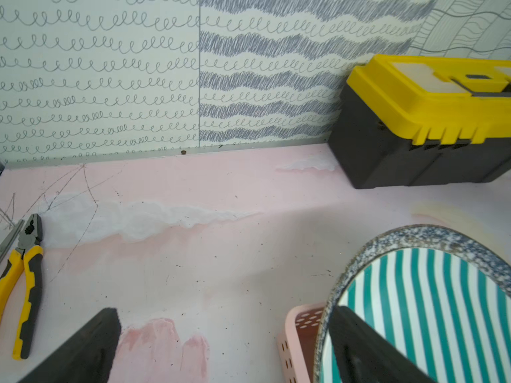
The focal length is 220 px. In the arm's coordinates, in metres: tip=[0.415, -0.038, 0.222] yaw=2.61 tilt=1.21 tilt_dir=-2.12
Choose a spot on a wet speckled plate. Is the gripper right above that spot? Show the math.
Wet speckled plate: at (461, 255)
Spot straight below the gripper: (216, 375)
Gap right in the picture ≈ 0.255 m
Gap up in the picture ≈ 0.086 m
Picture right, in the arm's axes = (cos(yaw), sin(yaw)) = (cos(2.61), sin(2.61)) = (-0.862, 0.507)
Picture up, in the arm's axes = (-sin(yaw), cos(yaw)) = (-0.507, -0.862)
Move = gap right × picture right + gap up × picture up = 0.255 × (-0.862, 0.507) + 0.086 × (-0.507, -0.862) = (-0.263, 0.055) m
Goal = tip + move = (0.415, -0.038) + (-0.263, 0.055) = (0.152, 0.017) m
Distance to move = √((-0.263)² + 0.055²) = 0.269 m
Lined up (within 0.02 m)? 0.269 ≥ 0.02, so no
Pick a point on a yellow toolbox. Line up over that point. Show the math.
Yellow toolbox: at (439, 120)
Spot straight below the gripper: (216, 375)
Gap right in the picture ≈ 0.299 m
Gap up in the picture ≈ 0.251 m
Picture right, in the arm's axes = (cos(yaw), sin(yaw)) = (cos(2.61), sin(2.61)) = (-0.862, 0.507)
Picture up, in the arm's axes = (-sin(yaw), cos(yaw)) = (-0.507, -0.862)
Move = gap right × picture right + gap up × picture up = 0.299 × (-0.862, 0.507) + 0.251 × (-0.507, -0.862) = (-0.385, -0.065) m
Goal = tip + move = (0.415, -0.038) + (-0.385, -0.065) = (0.030, -0.103) m
Distance to move = √((-0.385)² + (-0.065)²) = 0.390 m
Lined up before the move (within 0.02 m)? 0.390 ≥ 0.02, so no
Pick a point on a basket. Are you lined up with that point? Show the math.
Basket: at (298, 336)
Spot straight below the gripper: (216, 375)
Gap right in the picture ≈ 0.078 m
Gap up in the picture ≈ 0.024 m
Picture right, in the arm's axes = (cos(yaw), sin(yaw)) = (cos(2.61), sin(2.61)) = (-0.862, 0.507)
Picture up, in the arm's axes = (-sin(yaw), cos(yaw)) = (-0.507, -0.862)
Move = gap right × picture right + gap up × picture up = 0.078 × (-0.862, 0.507) + 0.024 × (-0.507, -0.862) = (-0.079, 0.019) m
Goal = tip + move = (0.415, -0.038) + (-0.079, 0.019) = (0.336, -0.019) m
Distance to move = √((-0.079)² + 0.019²) = 0.081 m
Lined up (within 0.02 m)? 0.081 ≥ 0.02, so no
